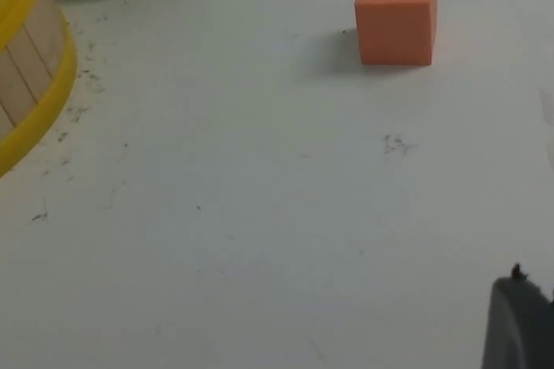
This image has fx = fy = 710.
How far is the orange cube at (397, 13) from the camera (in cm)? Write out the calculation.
Actual size ≈ 3.6 cm
Edges: (355, 13), (435, 14)
Apparent size = √((435 - 355)² + (14 - 13)²) = 80 px
Distance = focal length · actual size / apparent size = 710 · 3.6 / 80 = 31.9 cm
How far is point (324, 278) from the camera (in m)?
0.264
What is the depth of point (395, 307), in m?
0.249
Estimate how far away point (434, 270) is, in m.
0.257
